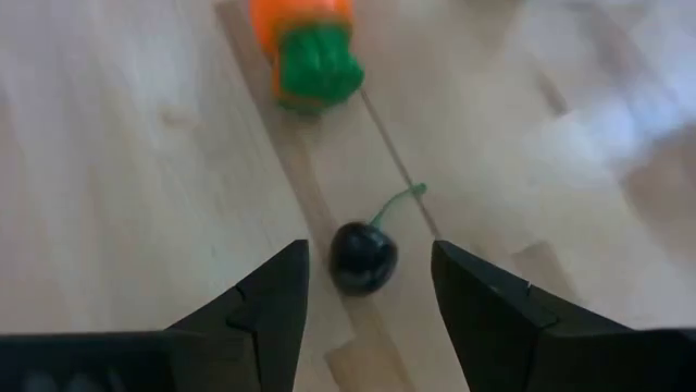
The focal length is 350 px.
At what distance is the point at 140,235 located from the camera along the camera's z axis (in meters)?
0.130

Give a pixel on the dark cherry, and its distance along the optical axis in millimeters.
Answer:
(362,258), 116 millimeters

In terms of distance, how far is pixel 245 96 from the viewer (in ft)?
0.488

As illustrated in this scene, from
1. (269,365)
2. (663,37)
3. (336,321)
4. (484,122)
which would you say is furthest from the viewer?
(663,37)

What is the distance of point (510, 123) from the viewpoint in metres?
0.158

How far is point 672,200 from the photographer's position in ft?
0.513

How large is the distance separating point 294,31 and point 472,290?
10.2cm

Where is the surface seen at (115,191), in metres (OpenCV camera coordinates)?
(-0.087, -0.002, 0.134)

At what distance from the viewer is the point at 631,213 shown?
0.152m

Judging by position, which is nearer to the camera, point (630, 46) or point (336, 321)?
point (336, 321)

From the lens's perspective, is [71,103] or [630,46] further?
[630,46]

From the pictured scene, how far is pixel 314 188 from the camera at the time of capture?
141 millimetres

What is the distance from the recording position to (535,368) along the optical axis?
6.1cm

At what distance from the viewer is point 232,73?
151 mm

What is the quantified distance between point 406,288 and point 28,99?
6.54 inches

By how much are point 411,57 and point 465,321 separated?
0.394 feet

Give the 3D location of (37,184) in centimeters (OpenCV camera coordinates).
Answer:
(-11.5, -0.4, 13.2)

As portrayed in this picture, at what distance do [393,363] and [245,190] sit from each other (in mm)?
85
